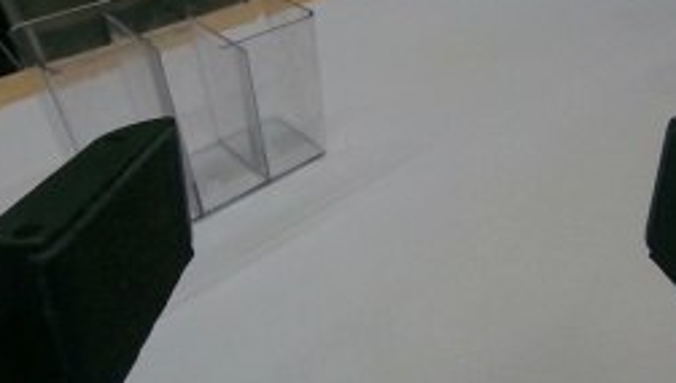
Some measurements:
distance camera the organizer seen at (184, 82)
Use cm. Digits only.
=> 27.5
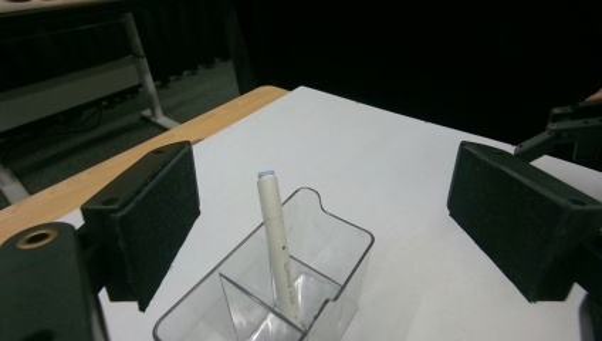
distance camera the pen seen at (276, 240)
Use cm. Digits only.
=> 18.5
